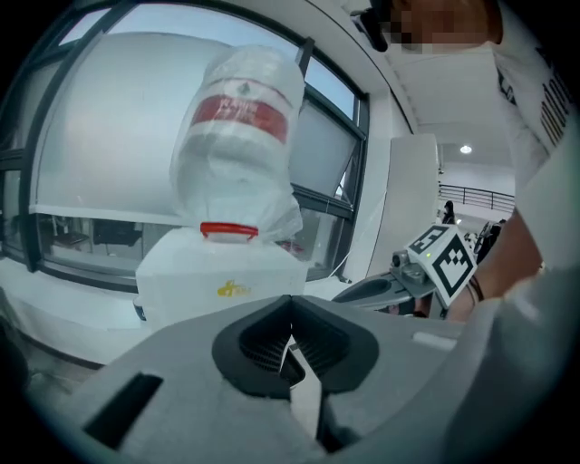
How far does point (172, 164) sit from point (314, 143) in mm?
1079

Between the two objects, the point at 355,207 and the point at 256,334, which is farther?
the point at 355,207

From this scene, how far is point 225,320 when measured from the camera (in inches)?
2.48

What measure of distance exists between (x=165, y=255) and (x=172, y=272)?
5.6cm

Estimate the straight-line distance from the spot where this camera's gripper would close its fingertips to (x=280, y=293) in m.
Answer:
0.16

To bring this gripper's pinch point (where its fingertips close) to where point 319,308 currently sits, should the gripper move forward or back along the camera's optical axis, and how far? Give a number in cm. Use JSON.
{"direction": "back", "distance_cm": 2.9}

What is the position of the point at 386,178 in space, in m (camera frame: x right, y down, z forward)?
(0.883, -0.471, 1.061)

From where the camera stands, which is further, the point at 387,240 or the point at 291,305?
the point at 387,240

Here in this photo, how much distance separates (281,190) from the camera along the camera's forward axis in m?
0.28

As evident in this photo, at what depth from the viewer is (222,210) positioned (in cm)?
22.4

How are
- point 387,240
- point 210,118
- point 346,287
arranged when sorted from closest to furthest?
point 210,118 < point 387,240 < point 346,287

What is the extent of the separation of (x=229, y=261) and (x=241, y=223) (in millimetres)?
75

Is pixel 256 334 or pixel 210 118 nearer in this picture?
pixel 256 334

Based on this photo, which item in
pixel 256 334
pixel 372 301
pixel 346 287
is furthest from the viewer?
pixel 346 287

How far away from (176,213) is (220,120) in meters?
0.20

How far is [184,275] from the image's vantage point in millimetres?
154

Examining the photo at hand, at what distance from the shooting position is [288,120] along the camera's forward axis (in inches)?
9.54

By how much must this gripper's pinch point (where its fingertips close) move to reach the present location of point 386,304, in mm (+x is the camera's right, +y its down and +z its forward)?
(102, 33, 16)

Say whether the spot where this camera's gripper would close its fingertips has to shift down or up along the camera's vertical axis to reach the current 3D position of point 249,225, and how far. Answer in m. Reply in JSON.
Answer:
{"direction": "up", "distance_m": 0.061}

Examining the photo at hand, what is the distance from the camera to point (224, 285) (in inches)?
7.39

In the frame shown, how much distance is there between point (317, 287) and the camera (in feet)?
3.74

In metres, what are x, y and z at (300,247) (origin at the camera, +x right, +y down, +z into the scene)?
(0.100, 0.181, 1.319)

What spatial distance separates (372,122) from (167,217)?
200.4cm

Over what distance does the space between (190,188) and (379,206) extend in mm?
1341

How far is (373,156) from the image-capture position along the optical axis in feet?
3.81

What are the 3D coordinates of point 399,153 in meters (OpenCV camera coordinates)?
(0.991, -0.691, 0.955)

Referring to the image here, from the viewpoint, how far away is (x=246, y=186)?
229 millimetres
